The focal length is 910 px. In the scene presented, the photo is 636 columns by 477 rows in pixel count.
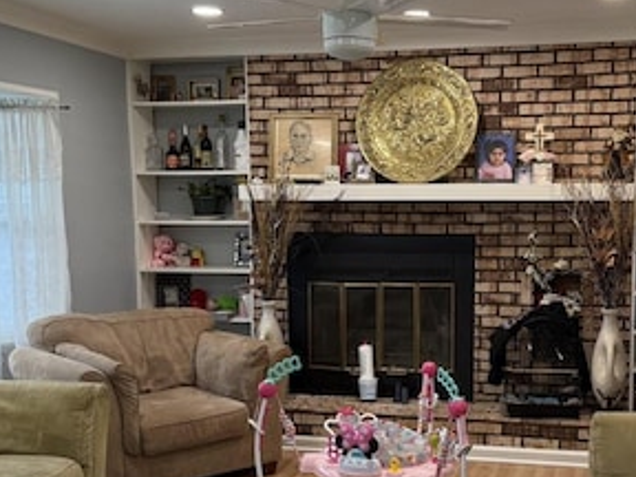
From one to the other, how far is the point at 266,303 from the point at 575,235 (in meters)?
1.92

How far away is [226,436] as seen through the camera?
4.50 meters

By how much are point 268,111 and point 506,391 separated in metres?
2.27

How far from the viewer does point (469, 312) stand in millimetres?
5472

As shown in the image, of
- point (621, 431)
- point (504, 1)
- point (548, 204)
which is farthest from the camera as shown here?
point (548, 204)

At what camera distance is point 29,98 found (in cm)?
499

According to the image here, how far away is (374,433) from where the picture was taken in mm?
3411

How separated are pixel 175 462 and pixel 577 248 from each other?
8.43ft

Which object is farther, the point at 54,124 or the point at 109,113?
the point at 109,113

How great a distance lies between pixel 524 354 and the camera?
5.34 meters

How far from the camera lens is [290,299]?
578cm

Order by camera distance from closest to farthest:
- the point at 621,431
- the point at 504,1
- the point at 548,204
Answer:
the point at 621,431 → the point at 504,1 → the point at 548,204

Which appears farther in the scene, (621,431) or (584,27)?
(584,27)

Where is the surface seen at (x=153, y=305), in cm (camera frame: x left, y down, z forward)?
(109, 46, 620)

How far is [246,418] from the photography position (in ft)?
15.0

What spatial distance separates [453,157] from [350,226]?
797 millimetres

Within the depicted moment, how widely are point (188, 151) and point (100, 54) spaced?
805mm

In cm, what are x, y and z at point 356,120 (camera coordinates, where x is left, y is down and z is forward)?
(-24, -71, 558)

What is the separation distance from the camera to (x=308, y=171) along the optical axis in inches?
223

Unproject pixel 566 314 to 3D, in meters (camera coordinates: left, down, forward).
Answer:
(-1.42, 0.44, 5.10)

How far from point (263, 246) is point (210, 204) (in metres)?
0.63

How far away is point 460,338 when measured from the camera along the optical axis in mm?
5483
